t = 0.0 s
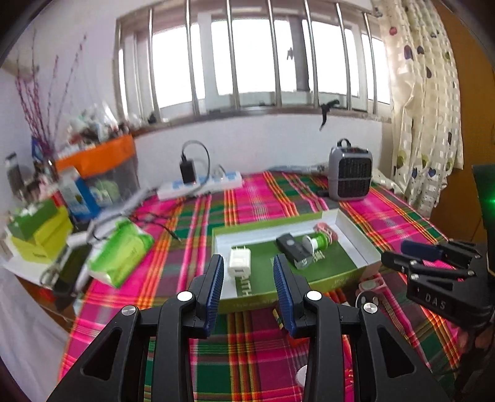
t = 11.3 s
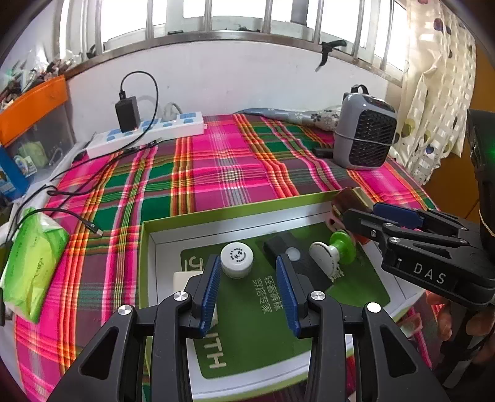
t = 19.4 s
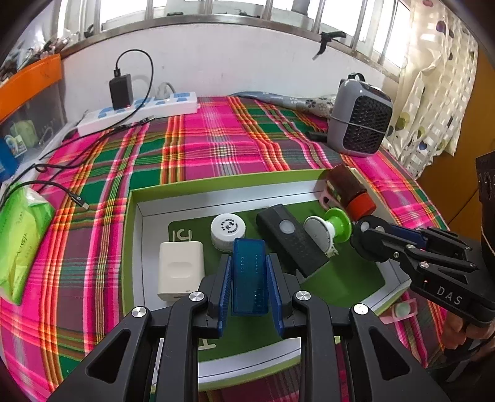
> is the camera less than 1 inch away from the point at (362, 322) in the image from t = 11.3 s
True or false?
false
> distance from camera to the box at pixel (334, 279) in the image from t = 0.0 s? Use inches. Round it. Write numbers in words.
eight inches
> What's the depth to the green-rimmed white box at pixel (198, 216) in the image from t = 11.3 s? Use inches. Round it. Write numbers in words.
six inches
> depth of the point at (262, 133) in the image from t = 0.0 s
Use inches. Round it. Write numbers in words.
twenty-three inches
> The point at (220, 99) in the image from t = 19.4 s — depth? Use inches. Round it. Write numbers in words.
fifteen inches
